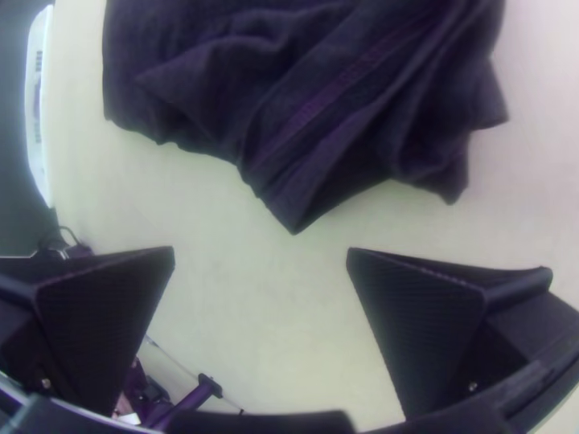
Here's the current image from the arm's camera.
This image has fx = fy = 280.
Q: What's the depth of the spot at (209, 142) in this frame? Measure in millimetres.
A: 204 millimetres
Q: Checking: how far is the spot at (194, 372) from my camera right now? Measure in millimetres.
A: 410 millimetres
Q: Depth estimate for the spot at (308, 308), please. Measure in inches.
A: 9.0 inches
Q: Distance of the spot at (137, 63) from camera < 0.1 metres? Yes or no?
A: No
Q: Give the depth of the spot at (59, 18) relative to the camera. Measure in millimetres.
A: 299 millimetres
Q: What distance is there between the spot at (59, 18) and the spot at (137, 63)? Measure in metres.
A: 0.417 metres
